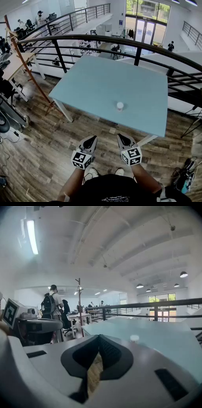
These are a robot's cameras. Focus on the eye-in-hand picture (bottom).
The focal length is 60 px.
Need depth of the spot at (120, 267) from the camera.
Approximately 3923 millimetres.
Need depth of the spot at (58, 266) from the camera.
Approximately 2475 millimetres.
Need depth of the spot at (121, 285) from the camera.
Approximately 5232 millimetres.
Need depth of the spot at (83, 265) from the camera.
Approximately 3169 millimetres.
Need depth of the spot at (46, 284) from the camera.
Approximately 2437 millimetres.
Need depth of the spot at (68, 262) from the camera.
Approximately 2565 millimetres.
